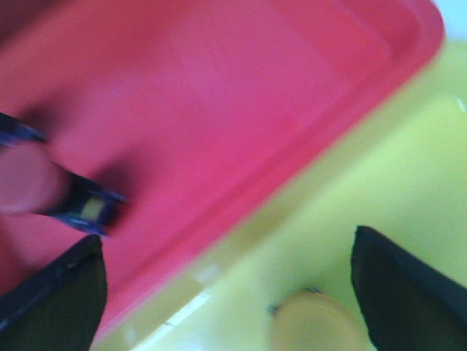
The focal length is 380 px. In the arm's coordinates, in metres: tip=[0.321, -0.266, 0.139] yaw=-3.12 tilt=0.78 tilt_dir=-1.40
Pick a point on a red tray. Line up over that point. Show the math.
Red tray: at (212, 95)
Spot straight below the gripper: (265, 291)
Gap right in the image: about -0.028 m
Gap up in the image: about 0.133 m
Image right, in the arm's axes = (cos(yaw), sin(yaw)) = (cos(-3.12), sin(-3.12)) = (-1.000, -0.022)
Image up, in the arm's axes = (-sin(yaw), cos(yaw)) = (0.022, -1.000)
Move = gap right * image right + gap up * image up = -0.028 * (-1.000, -0.022) + 0.133 * (0.022, -1.000) = (0.031, -0.132) m
New position = tip + move = (0.321, -0.266) + (0.031, -0.132) = (0.352, -0.398) m
Distance to move = sqrt(0.031^2 + (-0.132)^2) = 0.136 m
Lined up to begin with (within 0.02 m)? 0.136 >= 0.02, so no
